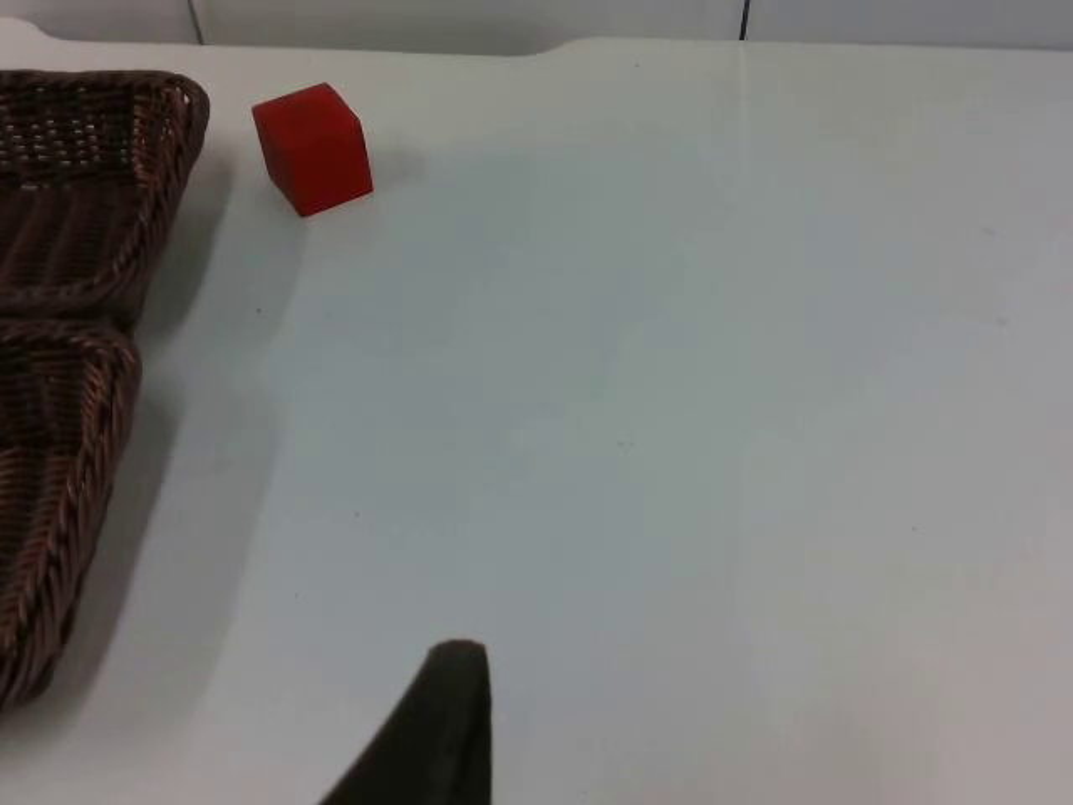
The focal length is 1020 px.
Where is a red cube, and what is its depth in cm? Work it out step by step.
Location: (311, 135)
Edges: (296, 93), (333, 205)
Span in the image = sqrt((333 - 296)^2 + (205 - 93)^2) = 118 px
True span: about 6.6 cm
Distance from the camera = focal length * true span / span in the image = 1020 * 6.6 / 118 = 57.1 cm
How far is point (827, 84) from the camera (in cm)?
69.3
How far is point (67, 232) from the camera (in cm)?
57.7
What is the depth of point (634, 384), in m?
0.518
